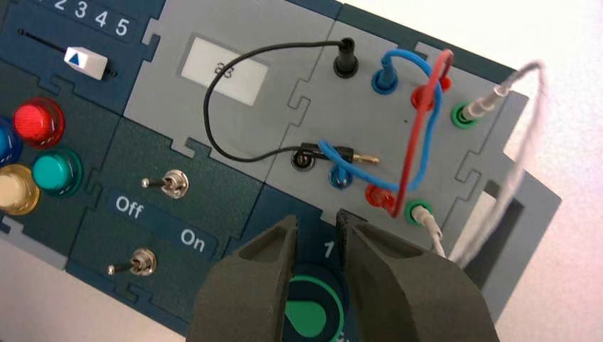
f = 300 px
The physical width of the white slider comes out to 0.014 m.
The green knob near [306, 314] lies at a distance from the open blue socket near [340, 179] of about 0.073 m.
